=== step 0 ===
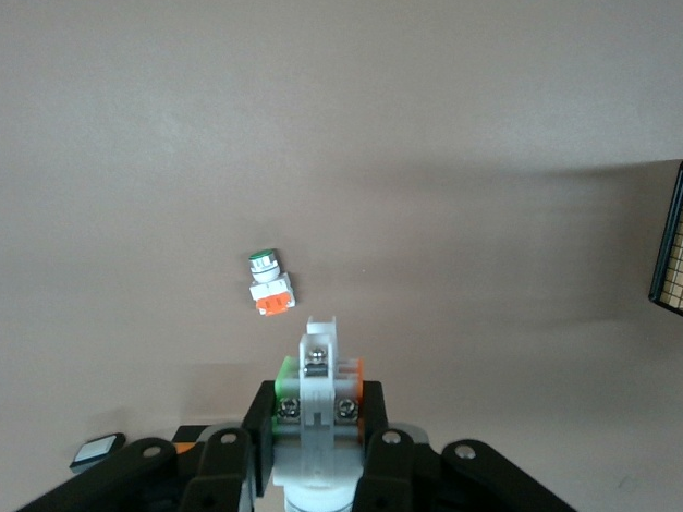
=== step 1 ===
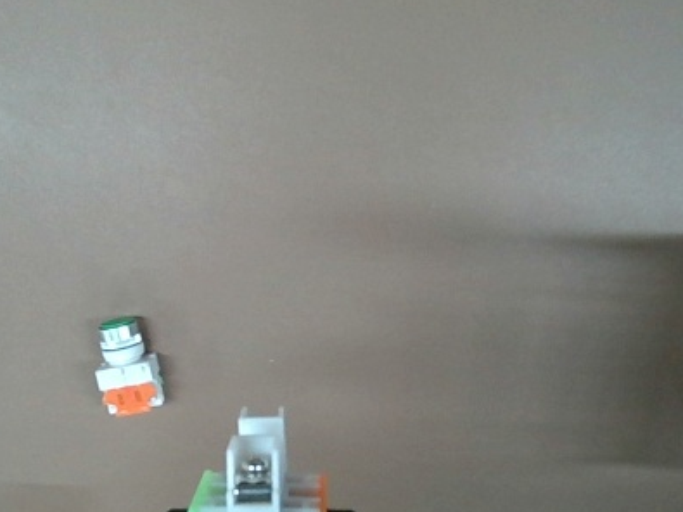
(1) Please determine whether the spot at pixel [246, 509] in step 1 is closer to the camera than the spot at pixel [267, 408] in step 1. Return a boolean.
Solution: True
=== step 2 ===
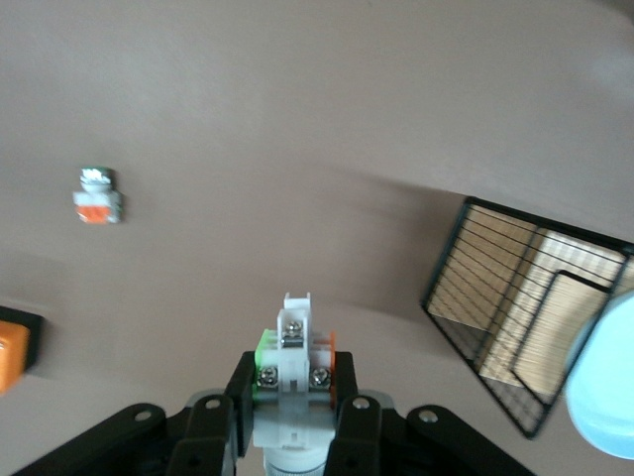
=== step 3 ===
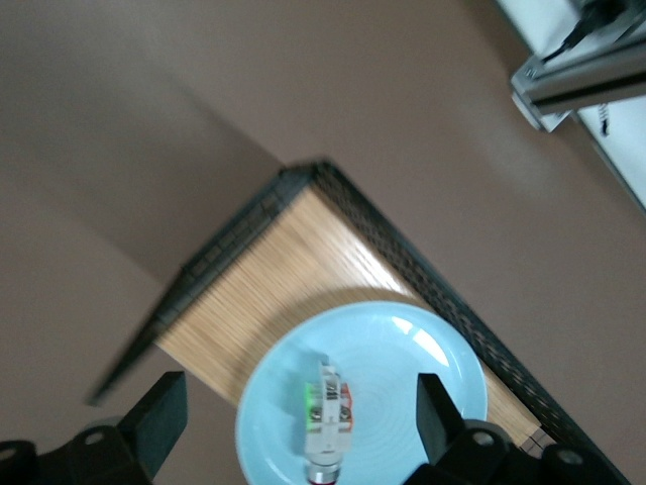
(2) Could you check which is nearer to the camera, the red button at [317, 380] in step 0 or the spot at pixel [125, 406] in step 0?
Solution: The red button at [317, 380] in step 0 is closer to the camera.
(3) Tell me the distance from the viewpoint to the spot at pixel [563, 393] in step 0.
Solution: Roughly 49.6 cm from the viewpoint.
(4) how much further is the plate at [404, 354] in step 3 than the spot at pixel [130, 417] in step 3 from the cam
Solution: It's 16.8 cm deeper.
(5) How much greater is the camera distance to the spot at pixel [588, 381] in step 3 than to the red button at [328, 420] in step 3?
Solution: by 24.6 cm
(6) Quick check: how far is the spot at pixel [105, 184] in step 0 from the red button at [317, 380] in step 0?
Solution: Around 38.5 cm.
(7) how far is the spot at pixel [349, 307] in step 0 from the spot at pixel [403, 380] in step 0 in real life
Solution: I'd say 11.0 cm.
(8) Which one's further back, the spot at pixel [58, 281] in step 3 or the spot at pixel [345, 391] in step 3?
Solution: The spot at pixel [58, 281] in step 3, I'd say.
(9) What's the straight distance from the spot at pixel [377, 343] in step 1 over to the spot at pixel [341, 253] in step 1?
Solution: ~7.0 cm
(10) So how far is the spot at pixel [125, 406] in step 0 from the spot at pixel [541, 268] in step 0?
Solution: About 49.8 cm apart.
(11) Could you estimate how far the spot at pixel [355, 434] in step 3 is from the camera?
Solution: Around 29.6 cm.
